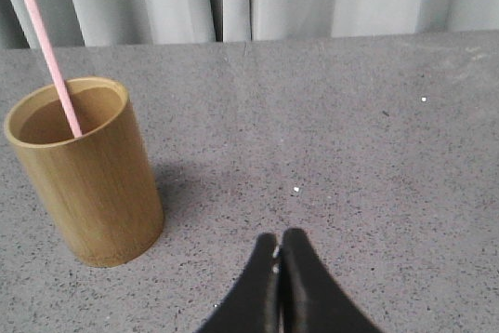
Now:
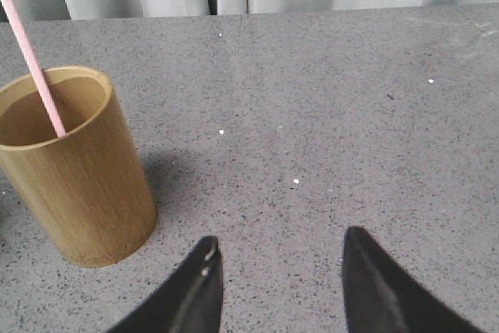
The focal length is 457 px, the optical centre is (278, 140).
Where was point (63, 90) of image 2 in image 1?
[82, 99]
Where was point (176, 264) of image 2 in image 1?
[182, 264]
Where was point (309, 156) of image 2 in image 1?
[309, 167]
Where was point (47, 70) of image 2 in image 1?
[69, 80]
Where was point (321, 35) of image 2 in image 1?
[320, 59]
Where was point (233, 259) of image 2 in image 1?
[236, 259]
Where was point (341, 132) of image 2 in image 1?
[339, 145]
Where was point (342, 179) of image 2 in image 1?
[340, 187]
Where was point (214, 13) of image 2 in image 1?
[220, 40]
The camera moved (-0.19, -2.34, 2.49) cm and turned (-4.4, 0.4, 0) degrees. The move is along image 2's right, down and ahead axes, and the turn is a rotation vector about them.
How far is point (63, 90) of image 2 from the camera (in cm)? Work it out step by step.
Match in image 1: (82, 99)
Lens distortion: small
With the camera's turn undone = (82, 99) rotated by (4.4, -0.4, 0) degrees = (76, 63)
Disparity in y = 63 - 90 = -27 px
Pixels from centre = 63 - 140 = -77 px
Depth = (focal length * move down - pixels from centre * move ahead) / disparity = (457 * (-2.34) - (-77) * 2.49) / (-27) = (-1069.38 - (-191.73)) / (-27) = -877.65 / (-27) = 32.5 cm
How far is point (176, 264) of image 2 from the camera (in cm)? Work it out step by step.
Match in image 1: (182, 264)
Lens distortion: small
With the camera's turn undone = (182, 264) rotated by (4.4, -0.4, 0) degrees = (180, 227)
Disparity in y = 227 - 264 = -37 px
Pixels from centre = 227 - 140 = 87 px
Depth = (focal length * move down - pixels from centre * move ahead) / disparity = (457 * (-2.34) - 87 * 2.49) / (-37) = (-1069.38 - 216.63) / (-37) = -1286.01 / (-37) = 34.8 cm
